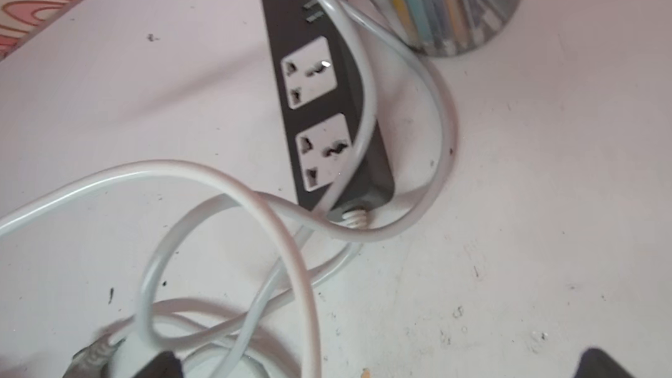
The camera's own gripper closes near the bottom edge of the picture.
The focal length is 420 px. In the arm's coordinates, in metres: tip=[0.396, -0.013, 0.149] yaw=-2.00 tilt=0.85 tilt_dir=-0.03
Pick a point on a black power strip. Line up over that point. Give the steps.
Black power strip: pixel (324, 85)
Spot straight below the gripper: (489, 321)
Offset right in the image ≈ -0.084 m
Offset up in the image ≈ 0.123 m
Image right, in the arm's axes = (cos(yaw), sin(yaw)) = (cos(-2.00), sin(-2.00)) = (-0.416, -0.909)
Image up, in the arm's axes = (-sin(yaw), cos(yaw)) = (0.909, -0.416)
Move = offset right · image right + offset up · image up = -0.084 · (-0.416, -0.909) + 0.123 · (0.909, -0.416) = (0.147, 0.025) m
Goal = tip + move = (0.396, -0.013) + (0.147, 0.025) = (0.543, 0.012) m
Length of the move = √(0.147² + 0.025²) = 0.149 m
Lined up before moving (within 0.02 m)? 0.149 ≥ 0.02, so no
